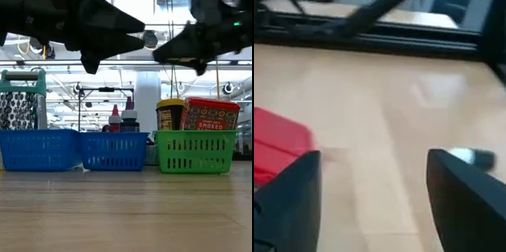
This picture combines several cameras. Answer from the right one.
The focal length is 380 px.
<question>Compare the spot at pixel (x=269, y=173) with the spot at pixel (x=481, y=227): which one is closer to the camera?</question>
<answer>spot at pixel (x=481, y=227)</answer>
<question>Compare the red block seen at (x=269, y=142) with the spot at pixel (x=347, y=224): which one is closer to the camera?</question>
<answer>red block seen at (x=269, y=142)</answer>
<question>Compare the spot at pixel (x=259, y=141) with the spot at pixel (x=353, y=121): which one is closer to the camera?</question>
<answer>spot at pixel (x=259, y=141)</answer>
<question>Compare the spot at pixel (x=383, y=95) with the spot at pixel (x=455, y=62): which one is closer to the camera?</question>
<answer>spot at pixel (x=383, y=95)</answer>
